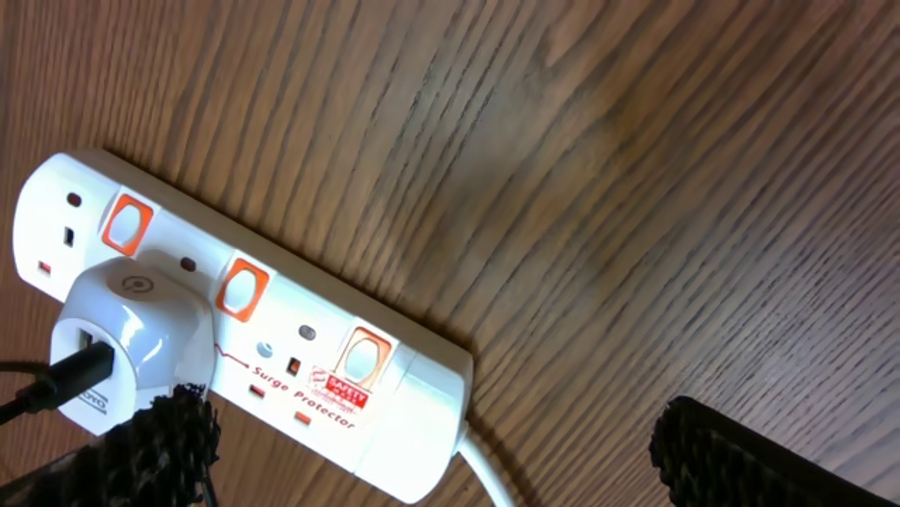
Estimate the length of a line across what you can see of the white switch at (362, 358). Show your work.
Actual span ~ 1.7 cm
Edges: (349, 379), (373, 343)
Span in the image = sqrt((373 - 349)**2 + (379 - 343)**2) = 43 px
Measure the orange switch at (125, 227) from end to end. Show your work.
Actual span ~ 2.1 cm
Edges: (115, 248), (138, 201)
Span in the image = sqrt((138 - 115)**2 + (248 - 201)**2) = 52 px
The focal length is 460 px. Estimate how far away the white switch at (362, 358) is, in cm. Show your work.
Distance from the camera = focal length * actual span / span in the image = 460 * 1.7 / 43 = 18.2 cm
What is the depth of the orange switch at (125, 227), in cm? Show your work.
Distance from the camera = focal length * actual span / span in the image = 460 * 2.1 / 52 = 18.6 cm
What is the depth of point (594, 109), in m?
0.15
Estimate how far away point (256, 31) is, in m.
0.17
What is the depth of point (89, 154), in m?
0.19
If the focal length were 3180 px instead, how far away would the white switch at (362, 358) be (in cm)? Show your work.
Distance from the camera = focal length * actual span / span in the image = 3180 * 1.7 / 43 = 125.7 cm
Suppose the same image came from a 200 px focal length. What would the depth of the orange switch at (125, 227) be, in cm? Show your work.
Distance from the camera = focal length * actual span / span in the image = 200 * 2.1 / 52 = 8.1 cm
